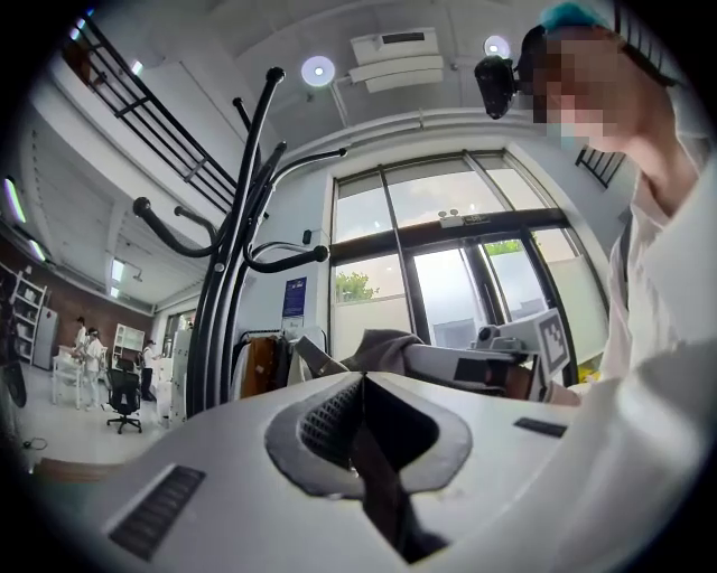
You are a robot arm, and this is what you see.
From where this photo was taken, how far away is the spot at column 346, row 261? Roughly is fine.
220 centimetres
Report the point-to-point distance between the spot at column 402, row 321 and the spot at column 353, row 323. Roughly is fine.
53 centimetres
What's the distance from my viewpoint to the spot at column 433, row 337? Roughly is fine.
154 centimetres
Between the spot at column 224, row 347 and the spot at column 424, row 251, what's the distance? Roughly is fine.
205 centimetres
